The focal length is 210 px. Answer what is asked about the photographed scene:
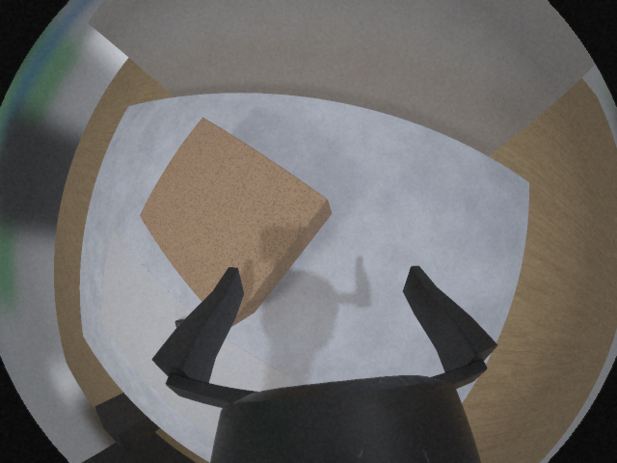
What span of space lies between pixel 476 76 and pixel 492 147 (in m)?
0.182

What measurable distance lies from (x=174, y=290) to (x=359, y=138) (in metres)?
0.316

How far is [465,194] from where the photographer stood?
0.626 ft

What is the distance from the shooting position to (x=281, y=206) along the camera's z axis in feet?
0.530

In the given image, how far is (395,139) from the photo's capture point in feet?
0.692

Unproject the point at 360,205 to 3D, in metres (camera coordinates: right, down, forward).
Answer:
(0.054, -0.027, 0.211)

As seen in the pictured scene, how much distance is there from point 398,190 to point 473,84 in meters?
0.232

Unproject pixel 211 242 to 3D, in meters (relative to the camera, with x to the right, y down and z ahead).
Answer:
(-0.086, 0.010, 0.170)

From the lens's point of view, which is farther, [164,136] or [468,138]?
[468,138]

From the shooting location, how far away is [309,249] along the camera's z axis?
0.216 meters

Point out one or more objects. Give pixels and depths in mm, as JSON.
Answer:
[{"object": "box", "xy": [230, 215], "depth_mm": 169}]

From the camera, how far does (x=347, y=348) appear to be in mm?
198

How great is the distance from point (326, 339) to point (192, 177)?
0.720 ft

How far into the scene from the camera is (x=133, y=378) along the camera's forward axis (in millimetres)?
253

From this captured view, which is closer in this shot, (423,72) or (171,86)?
(423,72)

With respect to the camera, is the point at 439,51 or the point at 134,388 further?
the point at 134,388

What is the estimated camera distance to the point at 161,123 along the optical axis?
0.939 feet

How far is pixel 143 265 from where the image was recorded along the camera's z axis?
25.9 centimetres
